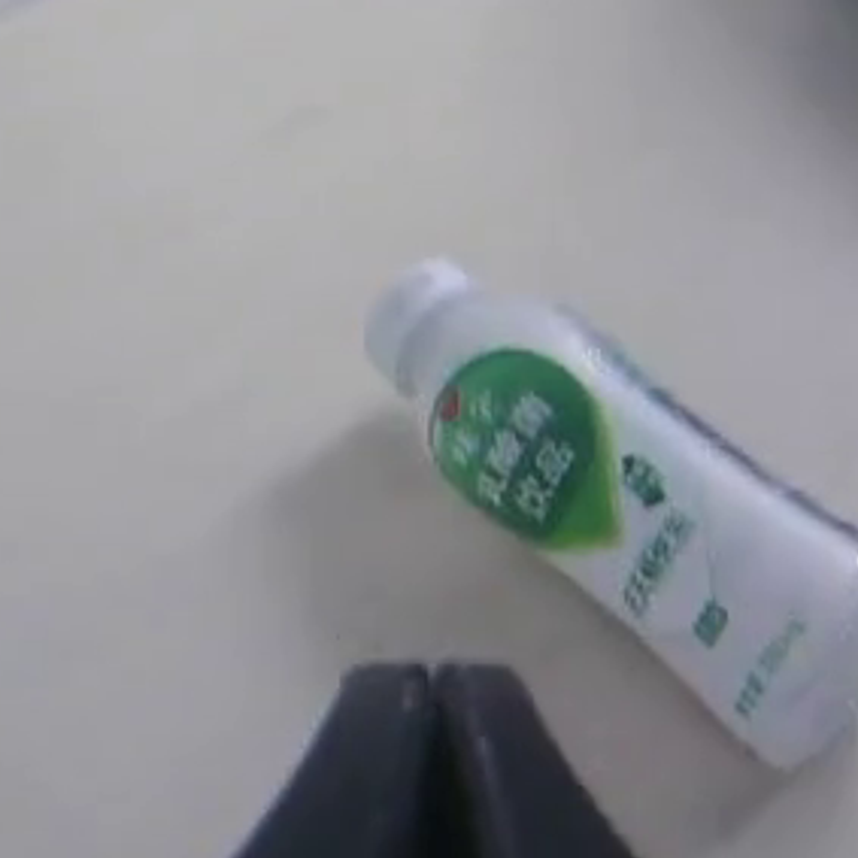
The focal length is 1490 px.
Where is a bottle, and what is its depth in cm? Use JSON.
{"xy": [635, 507], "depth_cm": 39.0}
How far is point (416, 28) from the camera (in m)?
0.633
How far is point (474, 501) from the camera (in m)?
0.430
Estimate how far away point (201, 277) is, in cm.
52.7
